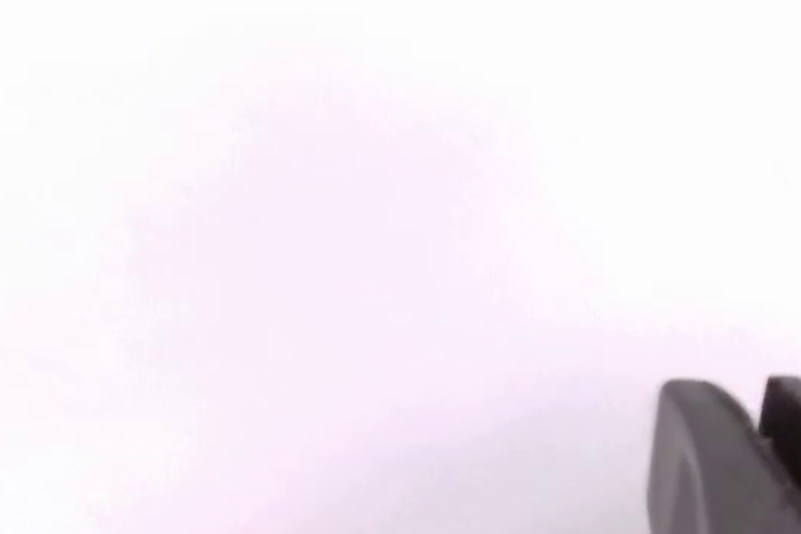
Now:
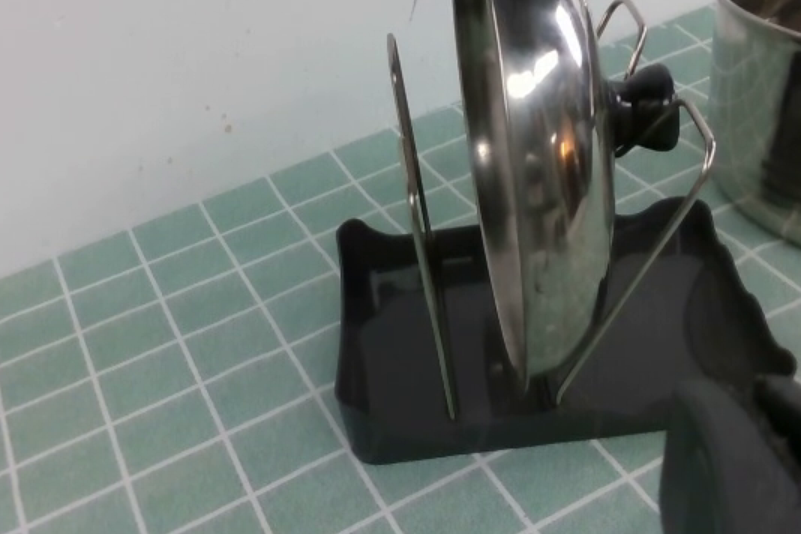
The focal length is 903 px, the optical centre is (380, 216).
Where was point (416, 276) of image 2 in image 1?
out of view
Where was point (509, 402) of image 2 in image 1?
out of view
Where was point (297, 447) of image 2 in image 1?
out of view
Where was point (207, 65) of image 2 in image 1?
out of view
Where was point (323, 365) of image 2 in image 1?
out of view
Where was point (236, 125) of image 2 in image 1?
out of view
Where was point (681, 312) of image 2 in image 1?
out of view
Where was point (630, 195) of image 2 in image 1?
out of view
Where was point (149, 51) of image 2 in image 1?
out of view
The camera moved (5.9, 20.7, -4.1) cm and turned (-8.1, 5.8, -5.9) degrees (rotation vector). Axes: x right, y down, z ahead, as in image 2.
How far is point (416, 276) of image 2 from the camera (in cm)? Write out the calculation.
In image 1: out of view, so can't triangulate
Depth ≈ 50.9 cm
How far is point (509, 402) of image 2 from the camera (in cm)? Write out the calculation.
In image 1: out of view, so can't triangulate
Depth ≈ 43.1 cm
